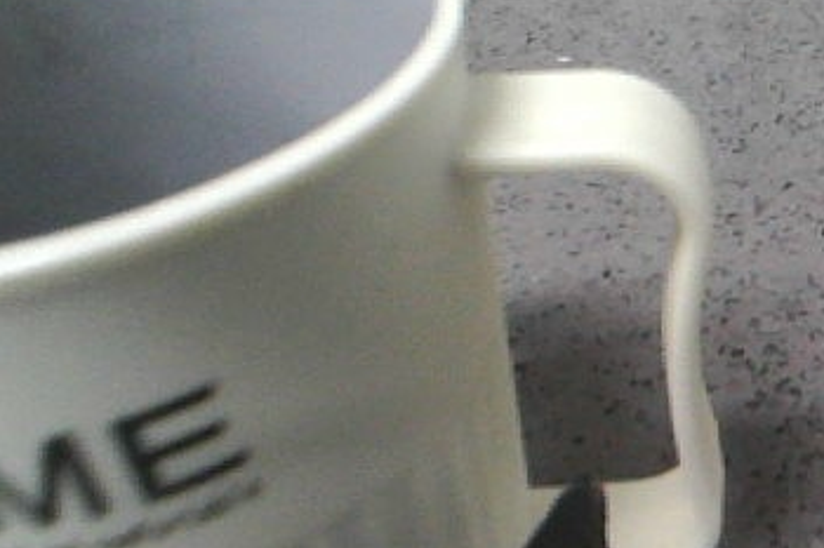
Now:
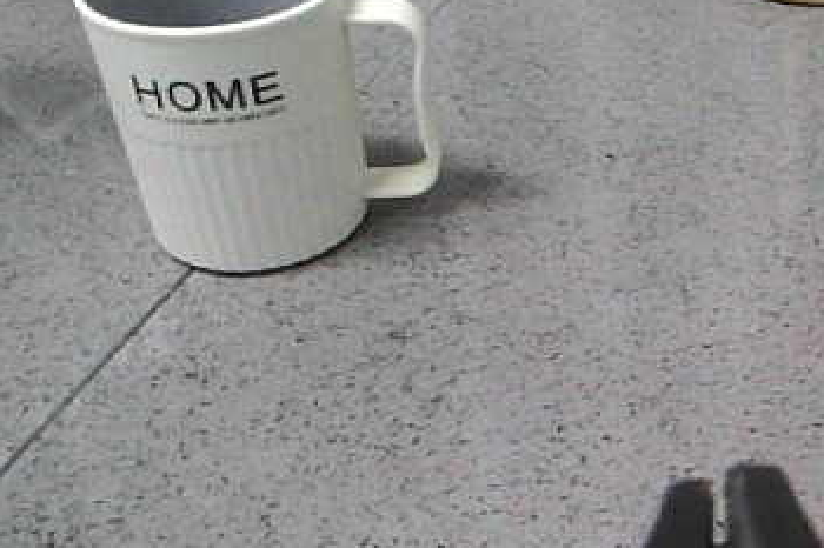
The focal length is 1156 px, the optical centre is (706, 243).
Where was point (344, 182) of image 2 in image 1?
out of view
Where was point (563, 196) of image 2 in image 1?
out of view
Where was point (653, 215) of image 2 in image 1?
out of view
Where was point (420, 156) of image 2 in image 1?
out of view
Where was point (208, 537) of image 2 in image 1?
out of view
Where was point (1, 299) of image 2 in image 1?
out of view
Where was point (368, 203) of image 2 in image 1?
out of view
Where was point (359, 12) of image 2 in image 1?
out of view
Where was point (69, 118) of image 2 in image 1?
out of view
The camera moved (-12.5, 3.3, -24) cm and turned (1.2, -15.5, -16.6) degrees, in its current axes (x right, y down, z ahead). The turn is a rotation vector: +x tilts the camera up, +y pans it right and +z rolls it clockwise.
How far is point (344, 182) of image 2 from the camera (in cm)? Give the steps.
Match in image 1: out of view, so can't triangulate
Depth ≈ 41.6 cm
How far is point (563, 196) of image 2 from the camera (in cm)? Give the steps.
Match in image 1: out of view, so can't triangulate
Depth ≈ 46.2 cm
